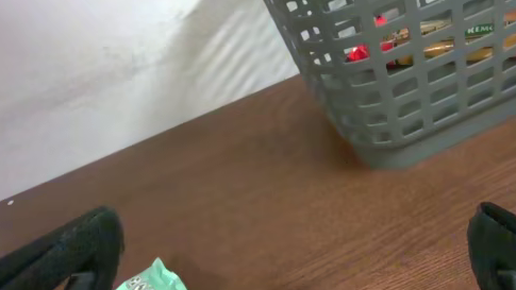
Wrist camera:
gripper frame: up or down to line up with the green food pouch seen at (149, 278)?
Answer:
To aim directly at the green food pouch seen at (149, 278), the end effector must shift, in its own frame, down.
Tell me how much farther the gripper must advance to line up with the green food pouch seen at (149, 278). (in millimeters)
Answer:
Moving straight along its axis, the tool tip reaches the level of the green food pouch seen at (149, 278) after 134 millimeters.
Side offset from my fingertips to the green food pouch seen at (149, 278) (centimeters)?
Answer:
The left-right offset of the green food pouch seen at (149, 278) with respect to the end effector is 13.7 centimeters to the left.
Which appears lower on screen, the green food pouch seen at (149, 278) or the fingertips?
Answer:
In the picture, the green food pouch seen at (149, 278) appears lower than the fingertips.
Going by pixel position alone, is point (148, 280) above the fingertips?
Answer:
No.
